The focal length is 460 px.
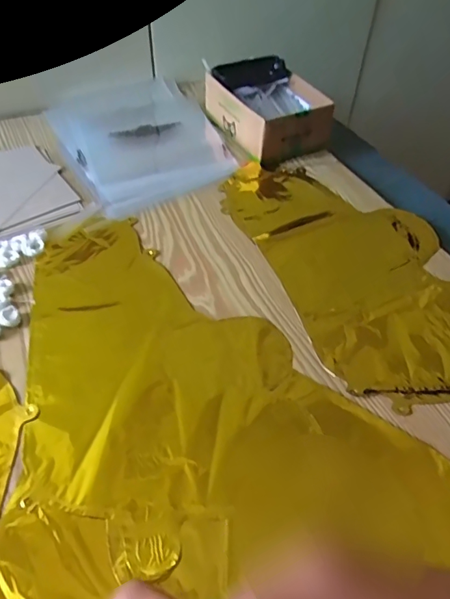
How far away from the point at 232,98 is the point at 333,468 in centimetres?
53.3

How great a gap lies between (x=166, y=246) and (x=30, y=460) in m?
0.285

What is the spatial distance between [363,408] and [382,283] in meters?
0.162

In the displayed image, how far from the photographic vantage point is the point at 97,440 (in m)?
0.393

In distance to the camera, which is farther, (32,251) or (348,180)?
(348,180)

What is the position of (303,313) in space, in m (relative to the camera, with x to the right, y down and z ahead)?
(0.084, 0.015, 0.491)

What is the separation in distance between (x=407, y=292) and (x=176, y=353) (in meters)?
0.263

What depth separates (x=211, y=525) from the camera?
13.71 inches

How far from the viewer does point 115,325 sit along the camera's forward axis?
479 mm

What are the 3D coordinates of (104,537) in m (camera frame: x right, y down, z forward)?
(-0.090, 0.178, 0.343)

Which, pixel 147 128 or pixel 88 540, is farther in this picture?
pixel 147 128

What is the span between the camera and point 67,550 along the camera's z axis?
1.111 feet

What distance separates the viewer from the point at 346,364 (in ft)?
1.475

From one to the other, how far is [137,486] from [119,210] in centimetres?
37.1

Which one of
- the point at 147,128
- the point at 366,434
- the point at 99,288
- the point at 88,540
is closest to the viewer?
the point at 88,540

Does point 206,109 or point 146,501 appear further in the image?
point 206,109

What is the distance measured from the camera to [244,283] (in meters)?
0.526

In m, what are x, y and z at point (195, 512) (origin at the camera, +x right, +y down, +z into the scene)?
(-0.023, 0.164, 0.353)

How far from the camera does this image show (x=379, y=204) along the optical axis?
0.618 m

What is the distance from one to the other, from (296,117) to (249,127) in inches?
2.70

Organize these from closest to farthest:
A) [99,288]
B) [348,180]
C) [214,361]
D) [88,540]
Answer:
1. [88,540]
2. [214,361]
3. [99,288]
4. [348,180]

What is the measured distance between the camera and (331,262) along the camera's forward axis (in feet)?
1.738

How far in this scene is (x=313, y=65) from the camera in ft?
3.627
